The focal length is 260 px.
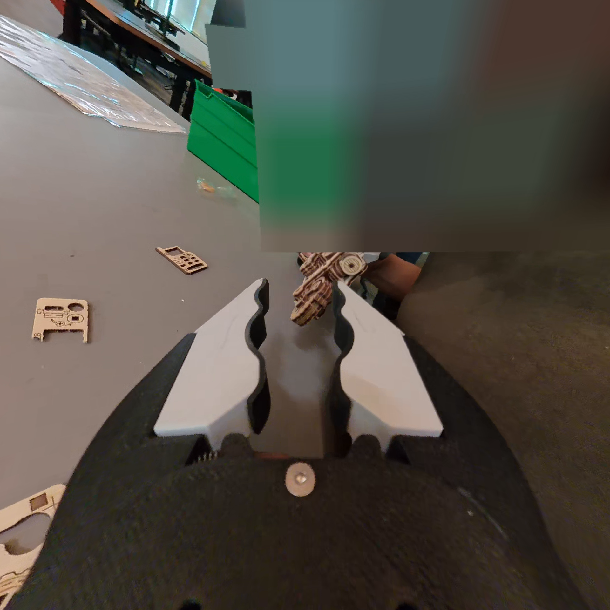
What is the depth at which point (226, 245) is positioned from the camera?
30.6 centimetres

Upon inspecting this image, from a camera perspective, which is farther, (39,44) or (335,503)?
(39,44)

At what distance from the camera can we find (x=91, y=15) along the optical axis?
1.590 meters

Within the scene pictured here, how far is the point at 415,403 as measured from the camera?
6.9cm

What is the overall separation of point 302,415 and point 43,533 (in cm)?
13.7

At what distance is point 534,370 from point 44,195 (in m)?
0.369

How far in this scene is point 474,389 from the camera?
6.61 inches

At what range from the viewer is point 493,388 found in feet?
0.524

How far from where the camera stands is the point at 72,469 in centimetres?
10.9

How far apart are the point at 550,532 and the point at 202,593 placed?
0.494 feet

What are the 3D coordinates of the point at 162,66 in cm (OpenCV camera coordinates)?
(-106.3, -178.5, 191.3)

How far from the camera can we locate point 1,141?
8.78 inches

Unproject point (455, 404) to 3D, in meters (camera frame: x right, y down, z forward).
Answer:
(0.040, 0.027, 0.069)

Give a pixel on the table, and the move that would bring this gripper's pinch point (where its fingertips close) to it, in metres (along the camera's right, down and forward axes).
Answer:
(82,198), offset (-0.199, -0.081, 0.076)

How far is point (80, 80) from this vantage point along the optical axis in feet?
1.367

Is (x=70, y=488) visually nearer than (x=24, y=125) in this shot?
Yes

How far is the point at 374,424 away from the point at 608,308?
16.4 cm

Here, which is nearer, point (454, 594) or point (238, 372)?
point (454, 594)
